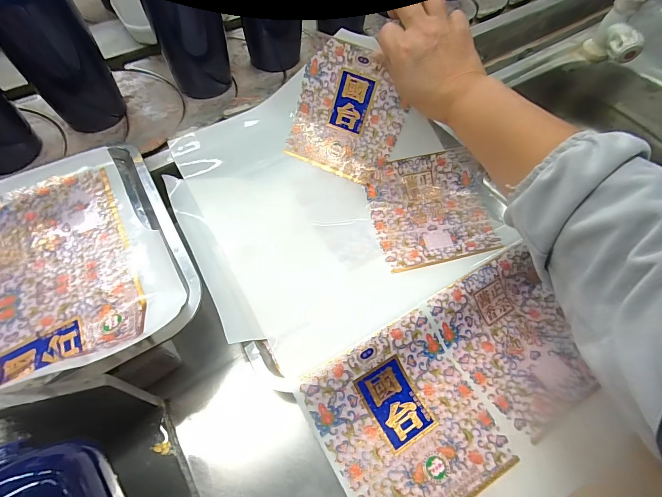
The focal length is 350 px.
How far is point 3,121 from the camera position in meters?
0.400

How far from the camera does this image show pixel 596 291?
0.238 meters

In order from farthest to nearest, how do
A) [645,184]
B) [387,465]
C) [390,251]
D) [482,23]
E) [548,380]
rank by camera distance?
1. [482,23]
2. [390,251]
3. [548,380]
4. [387,465]
5. [645,184]

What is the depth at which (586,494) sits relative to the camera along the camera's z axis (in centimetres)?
26.8

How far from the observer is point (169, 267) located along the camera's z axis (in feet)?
1.044

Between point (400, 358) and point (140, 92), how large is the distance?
0.490m

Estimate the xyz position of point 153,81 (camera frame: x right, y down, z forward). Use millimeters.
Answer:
(-255, -239, 507)

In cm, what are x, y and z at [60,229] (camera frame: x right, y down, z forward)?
(-27.1, -1.9, 35.4)

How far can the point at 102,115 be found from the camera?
0.446 metres

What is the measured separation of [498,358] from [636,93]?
1.899 ft

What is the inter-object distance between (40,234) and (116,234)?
7.4cm

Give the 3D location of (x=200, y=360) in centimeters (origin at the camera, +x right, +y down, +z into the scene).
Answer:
(-12.6, 10.9, 34.2)

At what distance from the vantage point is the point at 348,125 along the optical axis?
43.4 centimetres

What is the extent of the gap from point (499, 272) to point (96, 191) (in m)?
0.429

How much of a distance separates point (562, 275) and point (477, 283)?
8.6 cm

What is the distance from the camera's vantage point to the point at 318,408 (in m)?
0.293

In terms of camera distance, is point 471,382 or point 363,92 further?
point 363,92

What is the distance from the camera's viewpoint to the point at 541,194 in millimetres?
256

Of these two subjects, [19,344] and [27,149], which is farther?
[27,149]

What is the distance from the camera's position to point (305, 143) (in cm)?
44.6

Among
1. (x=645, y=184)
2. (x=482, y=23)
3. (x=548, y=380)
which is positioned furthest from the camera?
(x=482, y=23)

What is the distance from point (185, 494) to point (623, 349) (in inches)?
12.31

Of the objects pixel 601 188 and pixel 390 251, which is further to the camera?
pixel 390 251
